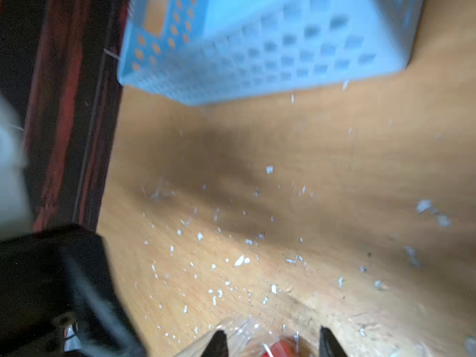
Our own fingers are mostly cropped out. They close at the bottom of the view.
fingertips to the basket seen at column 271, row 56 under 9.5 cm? No
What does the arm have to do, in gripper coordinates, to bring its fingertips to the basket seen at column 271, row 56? 0.4 cm to the right, 9.8 cm up, 12.3 cm forward
